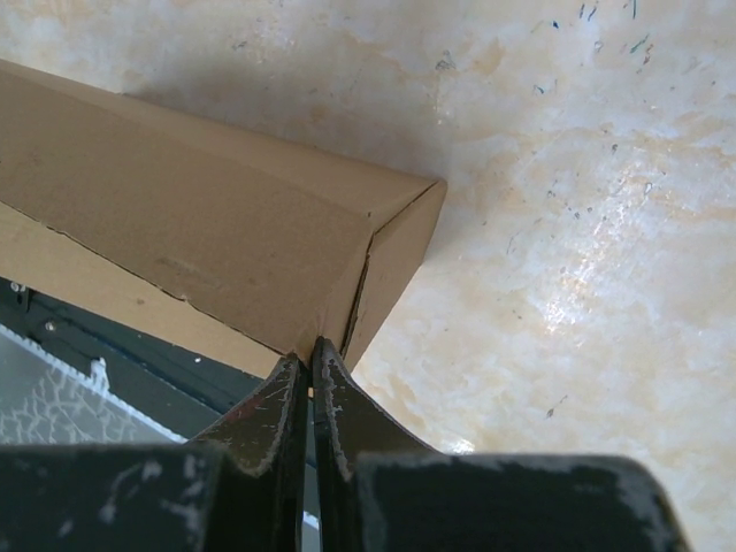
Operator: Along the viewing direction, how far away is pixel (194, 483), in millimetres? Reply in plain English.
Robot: Relative to the camera, pixel (194, 483) sits at a depth of 31 mm.
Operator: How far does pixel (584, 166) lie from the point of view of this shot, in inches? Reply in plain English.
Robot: The estimated depth of pixel (584, 166) from the camera is 12.0 in.
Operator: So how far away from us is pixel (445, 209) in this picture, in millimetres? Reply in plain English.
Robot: From the lens, pixel (445, 209) is about 335 mm away.
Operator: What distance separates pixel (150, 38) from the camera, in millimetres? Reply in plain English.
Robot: The distance between the lens and pixel (150, 38) is 352 mm.
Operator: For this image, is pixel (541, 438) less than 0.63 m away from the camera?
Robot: Yes.
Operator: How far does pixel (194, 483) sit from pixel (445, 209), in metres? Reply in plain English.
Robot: The straight-line distance between pixel (445, 209) and pixel (194, 483) is 0.315 m.
